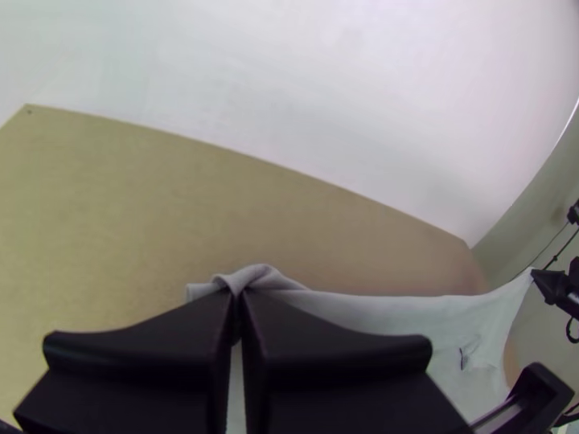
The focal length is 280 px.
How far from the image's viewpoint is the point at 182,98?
1.208ft

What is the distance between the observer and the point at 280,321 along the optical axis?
6.4 cm

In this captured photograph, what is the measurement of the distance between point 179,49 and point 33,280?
0.341 metres

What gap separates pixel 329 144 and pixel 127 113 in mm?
350

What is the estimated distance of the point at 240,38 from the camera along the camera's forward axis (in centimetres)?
33.0

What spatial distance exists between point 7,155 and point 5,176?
0.133ft

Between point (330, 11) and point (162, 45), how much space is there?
249 millimetres

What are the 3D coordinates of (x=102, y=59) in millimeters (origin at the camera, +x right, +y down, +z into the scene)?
(-253, -231, 282)

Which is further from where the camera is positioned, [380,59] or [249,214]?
[380,59]

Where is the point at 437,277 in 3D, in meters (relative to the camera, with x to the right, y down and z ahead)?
(0.319, 0.124, 0.522)

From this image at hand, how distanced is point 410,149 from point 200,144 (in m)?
0.431

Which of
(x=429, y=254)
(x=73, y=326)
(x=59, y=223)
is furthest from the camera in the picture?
(x=429, y=254)

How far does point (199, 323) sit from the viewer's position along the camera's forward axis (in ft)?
0.196

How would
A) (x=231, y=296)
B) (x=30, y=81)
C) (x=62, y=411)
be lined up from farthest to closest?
(x=30, y=81), (x=231, y=296), (x=62, y=411)

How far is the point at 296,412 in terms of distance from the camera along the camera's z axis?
35 mm

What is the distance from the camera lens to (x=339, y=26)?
0.348m

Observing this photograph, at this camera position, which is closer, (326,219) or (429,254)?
(326,219)

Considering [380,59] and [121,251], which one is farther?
[380,59]

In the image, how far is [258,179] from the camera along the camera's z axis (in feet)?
1.358

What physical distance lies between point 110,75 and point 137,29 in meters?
0.082

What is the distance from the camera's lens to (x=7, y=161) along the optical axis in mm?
190

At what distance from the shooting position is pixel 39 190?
0.657ft

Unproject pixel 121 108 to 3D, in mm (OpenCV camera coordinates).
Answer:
(-247, -169, 344)
